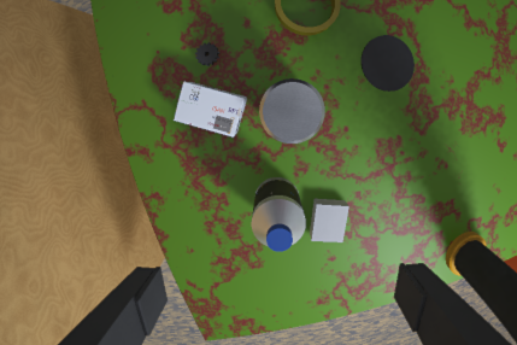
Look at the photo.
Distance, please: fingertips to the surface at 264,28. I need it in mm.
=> 402
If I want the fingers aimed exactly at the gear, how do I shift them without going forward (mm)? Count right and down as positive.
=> [-94, -128]
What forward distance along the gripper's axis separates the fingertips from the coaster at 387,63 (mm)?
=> 366
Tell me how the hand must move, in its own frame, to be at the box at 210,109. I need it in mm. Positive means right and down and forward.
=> [-89, -51, +315]
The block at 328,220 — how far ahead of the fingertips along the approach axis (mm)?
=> 352
